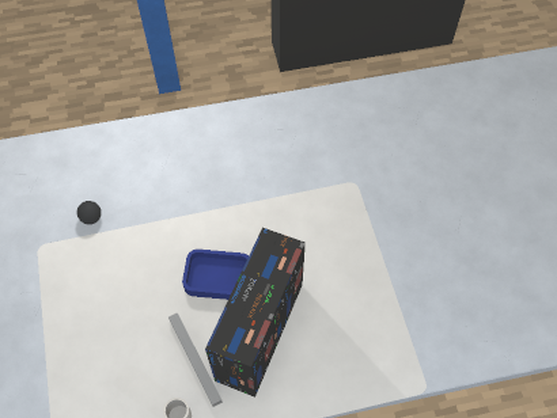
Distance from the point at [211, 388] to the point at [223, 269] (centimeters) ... 21.5
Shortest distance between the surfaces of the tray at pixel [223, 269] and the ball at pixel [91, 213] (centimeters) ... 18.1
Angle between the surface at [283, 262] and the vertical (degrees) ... 90
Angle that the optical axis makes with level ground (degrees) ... 59
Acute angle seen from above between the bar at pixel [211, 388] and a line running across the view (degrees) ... 61
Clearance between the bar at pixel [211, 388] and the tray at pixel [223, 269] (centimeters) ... 4.1
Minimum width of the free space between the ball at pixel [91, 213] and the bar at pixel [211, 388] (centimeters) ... 23.2
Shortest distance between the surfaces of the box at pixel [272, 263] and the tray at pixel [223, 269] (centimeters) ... 1.0
